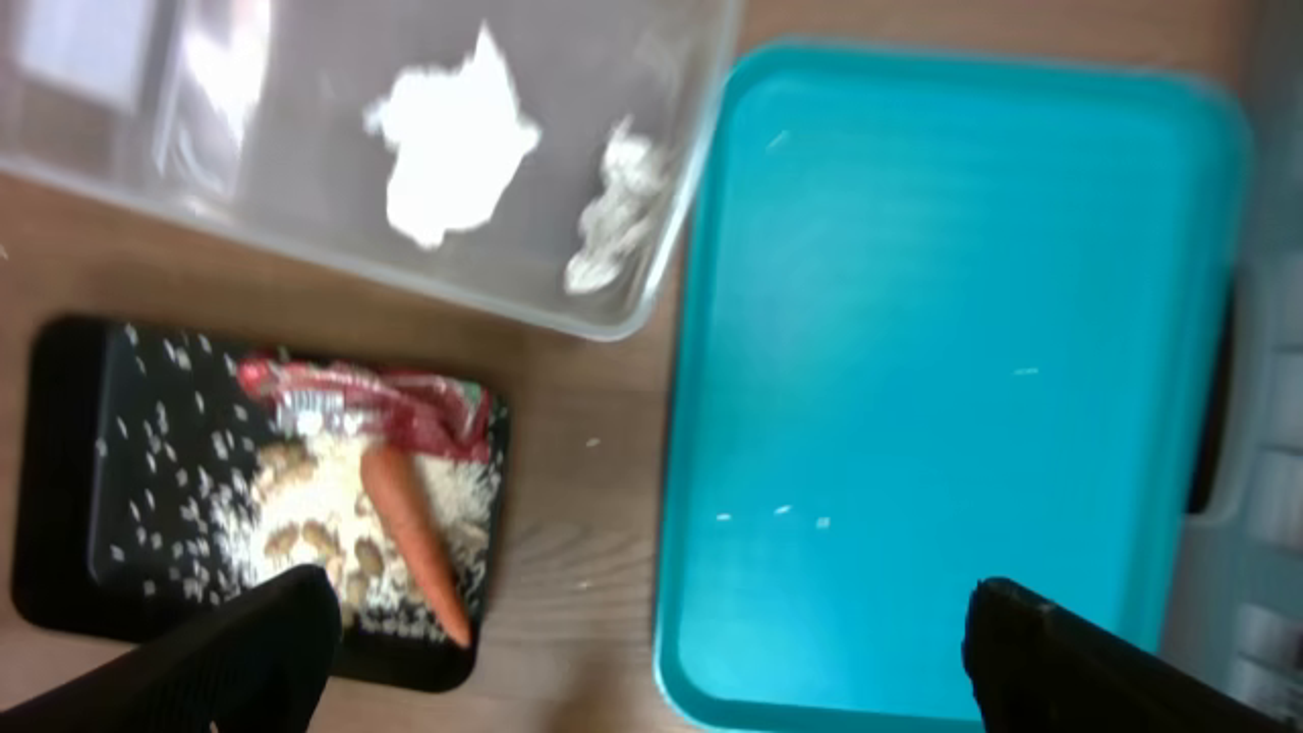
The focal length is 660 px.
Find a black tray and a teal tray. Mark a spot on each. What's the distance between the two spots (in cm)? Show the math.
Black tray: at (78, 591), depth ≈ 40.7 cm
Teal tray: at (970, 210), depth ≈ 38.9 cm
Gap across the image ≈ 59.2 cm
Depth gap = 40.7 - 38.9 = 1.8 cm
Straight-line distance = sqrt(gap across the image^2 + depth gap^2) = sqrt(59.2^2 + 1.8^2) = 59.2 cm
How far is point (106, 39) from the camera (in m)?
0.339
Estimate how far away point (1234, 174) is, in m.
0.370
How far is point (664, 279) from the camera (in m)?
0.391
